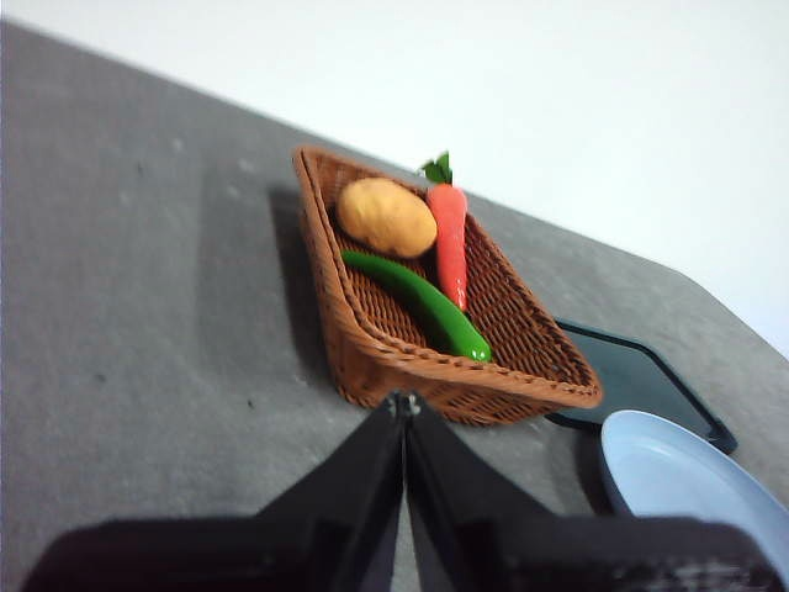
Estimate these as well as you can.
**Question:** Please report the distance between the lens and the brown woven wicker basket @ (371, 358). Give it in centimetres.
**Answer:** About 29 cm.

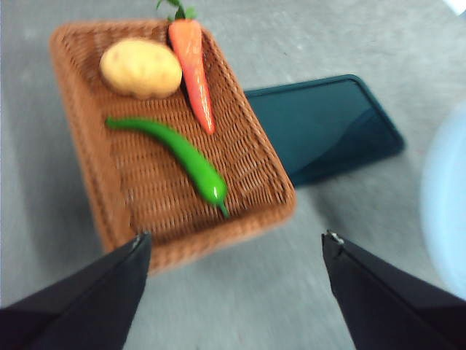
**Question:** Please report the distance between the lens and the dark tray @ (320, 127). Give it in centimetres.
**Answer:** About 50 cm.

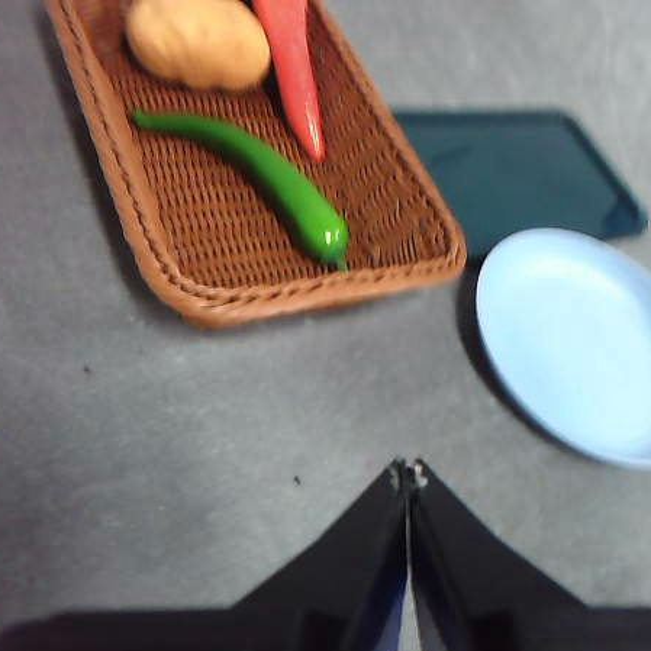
**Question:** Please report the distance between the lens and the orange-yellow oval fruit @ (200, 41). Give it in centimetres.
**Answer:** About 43 cm.

